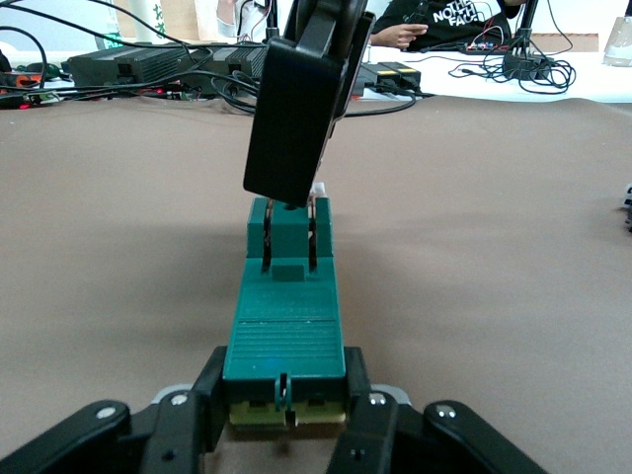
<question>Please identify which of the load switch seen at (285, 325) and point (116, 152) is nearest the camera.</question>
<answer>The load switch seen at (285, 325)</answer>
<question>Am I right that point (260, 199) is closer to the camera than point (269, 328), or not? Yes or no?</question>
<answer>No</answer>
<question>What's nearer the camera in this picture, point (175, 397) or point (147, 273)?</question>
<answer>Point (175, 397)</answer>
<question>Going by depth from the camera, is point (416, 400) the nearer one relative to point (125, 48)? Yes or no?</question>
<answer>Yes</answer>
